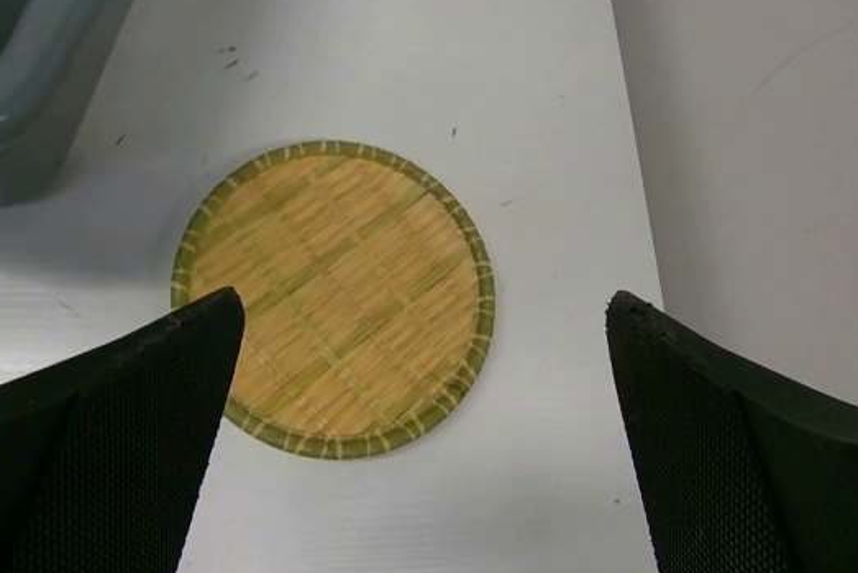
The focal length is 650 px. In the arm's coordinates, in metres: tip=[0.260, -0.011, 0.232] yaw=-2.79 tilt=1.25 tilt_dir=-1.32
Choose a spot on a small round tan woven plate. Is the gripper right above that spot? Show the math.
Small round tan woven plate: at (358, 266)
Spot straight below the gripper: (319, 395)
Gap right in the picture ≈ 0.017 m
Gap up in the picture ≈ 0.074 m
Picture right, in the arm's axes = (cos(yaw), sin(yaw)) = (cos(-2.79), sin(-2.79)) = (-0.939, -0.344)
Picture up, in the arm's axes = (-sin(yaw), cos(yaw)) = (0.344, -0.939)
Move = gap right · picture right + gap up · picture up = 0.017 · (-0.939, -0.344) + 0.074 · (0.344, -0.939) = (0.009, -0.075) m
New position = tip + move = (0.260, -0.011) + (0.009, -0.075) = (0.269, -0.086) m
Distance to move = √(0.009² + (-0.075)²) = 0.076 m
Lined up (within 0.02 m)? 0.076 ≥ 0.02, so no
